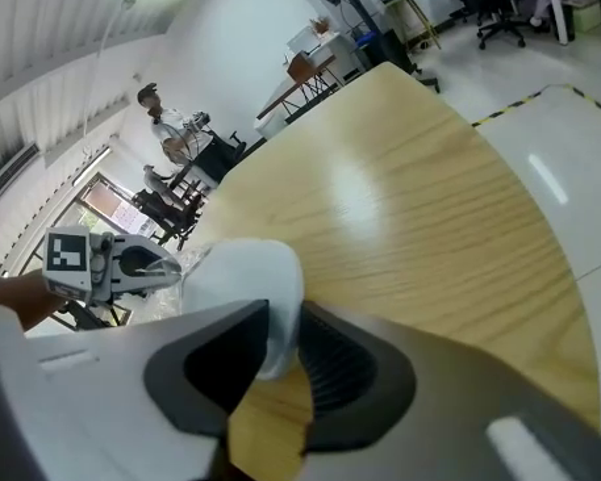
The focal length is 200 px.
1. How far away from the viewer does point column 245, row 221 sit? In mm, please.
~324mm
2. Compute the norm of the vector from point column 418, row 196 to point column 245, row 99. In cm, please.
~360.9cm
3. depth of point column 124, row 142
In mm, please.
~3578mm
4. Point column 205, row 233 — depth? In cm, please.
~43.7cm
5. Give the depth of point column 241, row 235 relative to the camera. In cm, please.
~30.7cm
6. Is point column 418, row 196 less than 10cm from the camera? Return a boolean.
false
